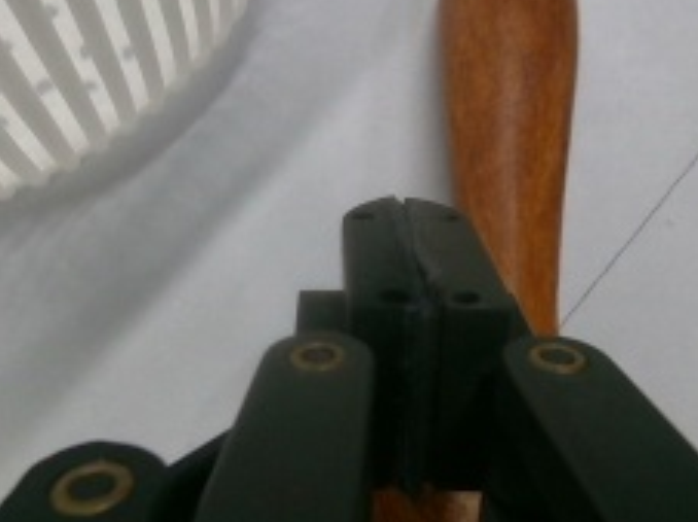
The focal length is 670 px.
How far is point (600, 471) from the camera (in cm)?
6.2
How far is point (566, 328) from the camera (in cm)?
14.3
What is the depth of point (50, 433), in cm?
12.4
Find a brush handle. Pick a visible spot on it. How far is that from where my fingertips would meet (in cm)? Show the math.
Where the fingertips would meet: at (385, 292), depth ≈ 10.8 cm
Brush handle: at (508, 13), depth ≈ 13.2 cm
Forward = object depth − fingertip depth = 13.2 − 10.8 = 2.4 cm
Right of the fingertips ≈ 2.5 cm
Down from the fingertips ≈ -5.6 cm
Distance = √(forward² + right² + down²) = √(2.4² + 2.5² + (-5.6)²) = 6.6 cm
